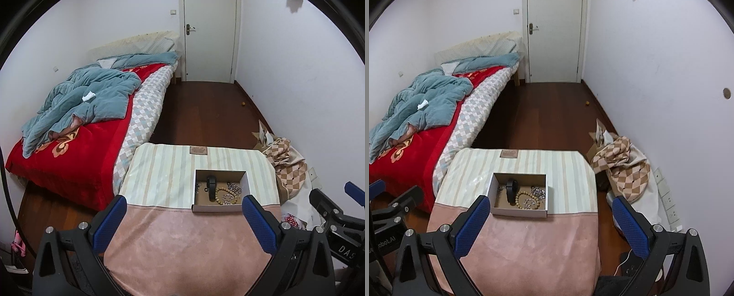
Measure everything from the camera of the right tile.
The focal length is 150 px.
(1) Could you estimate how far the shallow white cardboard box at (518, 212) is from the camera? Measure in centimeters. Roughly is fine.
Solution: 38 centimeters.
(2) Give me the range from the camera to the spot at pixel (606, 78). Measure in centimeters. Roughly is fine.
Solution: 141 centimeters.
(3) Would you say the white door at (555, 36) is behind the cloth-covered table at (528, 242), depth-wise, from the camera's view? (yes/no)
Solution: Yes.
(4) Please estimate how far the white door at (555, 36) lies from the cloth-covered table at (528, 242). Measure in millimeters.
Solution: 2402 millimeters.
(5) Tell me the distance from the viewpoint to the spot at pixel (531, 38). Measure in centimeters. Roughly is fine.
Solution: 175 centimeters.
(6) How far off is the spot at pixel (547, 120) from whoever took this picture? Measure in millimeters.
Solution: 1532 millimeters.
